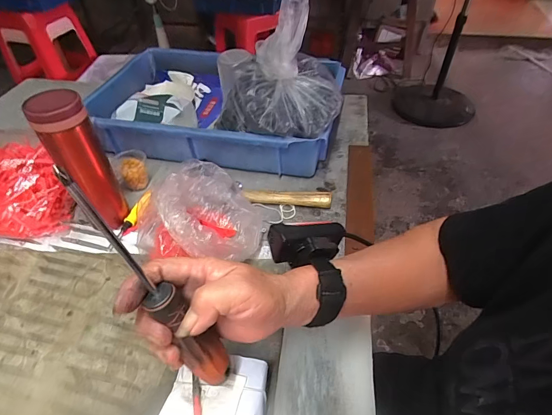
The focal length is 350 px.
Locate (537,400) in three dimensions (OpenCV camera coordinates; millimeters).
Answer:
(147, 108, 189)

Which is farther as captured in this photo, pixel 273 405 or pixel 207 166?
pixel 207 166

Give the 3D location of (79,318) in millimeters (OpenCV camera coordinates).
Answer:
(-233, 132, 407)

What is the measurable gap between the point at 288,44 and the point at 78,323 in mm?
449

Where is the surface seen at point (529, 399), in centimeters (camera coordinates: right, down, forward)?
(14.6, 11.0, 19.4)

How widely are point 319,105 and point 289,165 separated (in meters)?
0.099

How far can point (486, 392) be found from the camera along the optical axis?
22.2 cm

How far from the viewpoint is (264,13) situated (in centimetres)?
174.8

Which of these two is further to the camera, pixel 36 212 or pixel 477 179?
pixel 477 179

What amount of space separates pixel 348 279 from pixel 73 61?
2341 mm

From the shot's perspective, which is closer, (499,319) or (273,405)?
(499,319)

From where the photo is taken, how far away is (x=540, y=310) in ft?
0.707

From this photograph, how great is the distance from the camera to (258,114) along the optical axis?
1.677 feet

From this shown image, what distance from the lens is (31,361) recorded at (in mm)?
366

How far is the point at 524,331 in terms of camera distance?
0.220 m

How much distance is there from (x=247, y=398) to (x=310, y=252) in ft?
0.451

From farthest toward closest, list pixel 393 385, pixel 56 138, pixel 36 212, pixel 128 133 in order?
pixel 128 133
pixel 36 212
pixel 56 138
pixel 393 385

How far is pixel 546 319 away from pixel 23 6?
224.4cm

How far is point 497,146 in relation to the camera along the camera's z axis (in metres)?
1.725

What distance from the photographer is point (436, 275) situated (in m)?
0.320

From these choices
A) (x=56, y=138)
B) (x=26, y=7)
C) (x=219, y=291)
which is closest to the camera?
(x=219, y=291)

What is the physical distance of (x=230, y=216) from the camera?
48.8cm

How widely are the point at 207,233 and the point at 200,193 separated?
0.303ft
